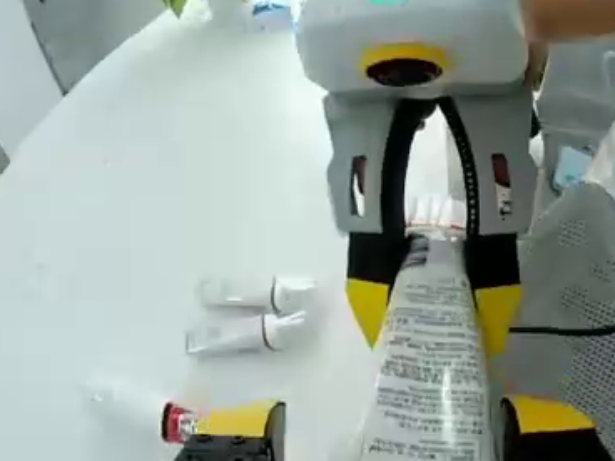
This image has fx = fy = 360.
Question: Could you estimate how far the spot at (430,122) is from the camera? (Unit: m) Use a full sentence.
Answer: From the lens, the spot at (430,122) is about 0.466m away.

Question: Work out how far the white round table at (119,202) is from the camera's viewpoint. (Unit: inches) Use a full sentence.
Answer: From the lens, the white round table at (119,202) is about 19.4in away.

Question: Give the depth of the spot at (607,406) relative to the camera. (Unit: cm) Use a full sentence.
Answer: The spot at (607,406) is at a depth of 13.7cm.

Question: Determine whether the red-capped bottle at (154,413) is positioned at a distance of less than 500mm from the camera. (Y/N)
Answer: Y

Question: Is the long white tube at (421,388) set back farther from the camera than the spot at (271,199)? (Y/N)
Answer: N

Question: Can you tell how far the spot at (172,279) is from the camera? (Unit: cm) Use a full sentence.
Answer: The distance between the lens and the spot at (172,279) is 38.7cm.

